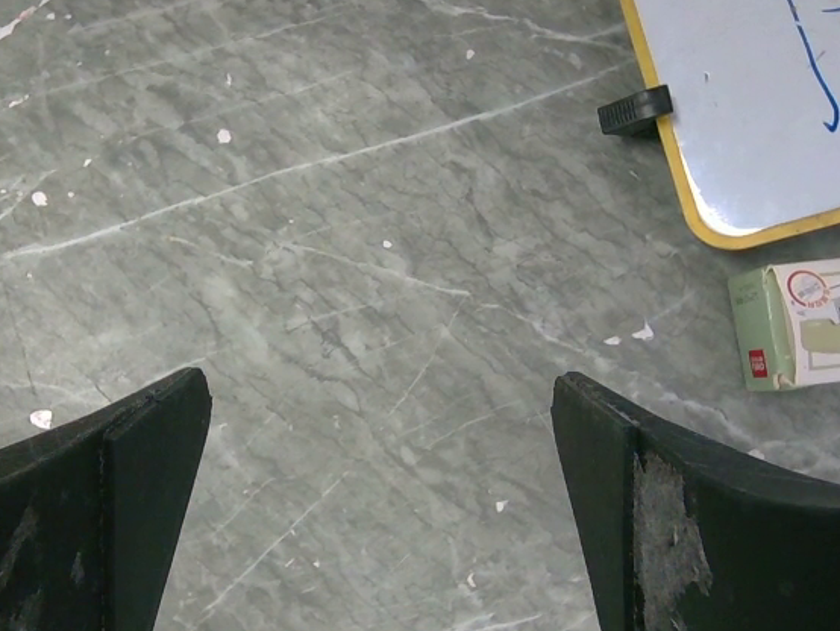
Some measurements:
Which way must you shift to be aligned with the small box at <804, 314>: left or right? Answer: Right
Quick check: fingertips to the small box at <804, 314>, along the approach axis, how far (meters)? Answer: 0.076 m
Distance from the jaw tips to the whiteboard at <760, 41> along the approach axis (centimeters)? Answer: 16.9 cm
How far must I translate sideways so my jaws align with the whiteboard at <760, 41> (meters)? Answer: Right 0.157 m
